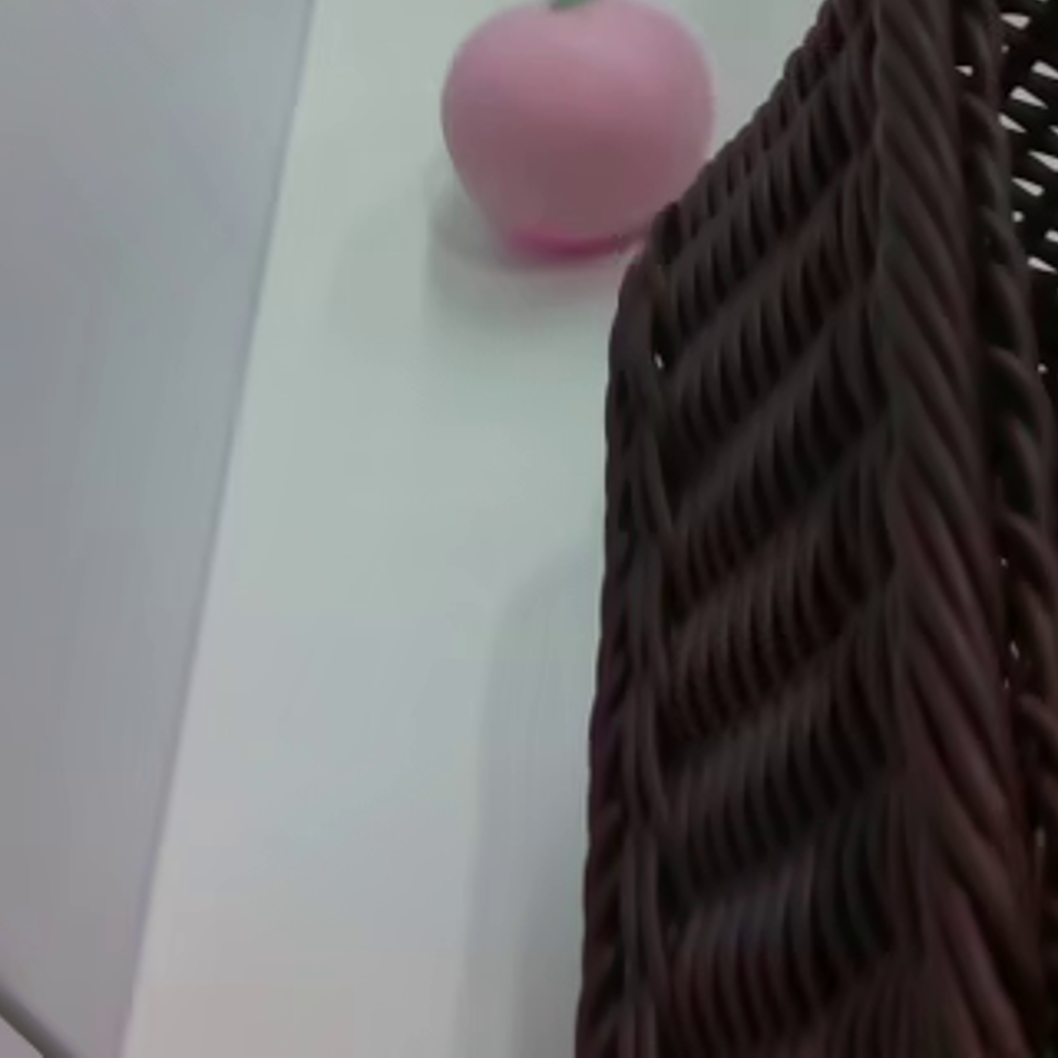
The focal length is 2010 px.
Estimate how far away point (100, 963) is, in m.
0.39
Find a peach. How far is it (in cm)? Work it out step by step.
Location: (573, 127)
Edges: (461, 183), (706, 60)
Size in pixels = sqrt((706 - 461)^2 + (183 - 60)^2) = 274 px
Physical size ≈ 6.4 cm
Depth = focal length * physical size / size in pixels = 2010 * 6.4 / 274 = 46.9 cm
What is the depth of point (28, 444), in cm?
37.9
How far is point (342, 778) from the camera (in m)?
0.41
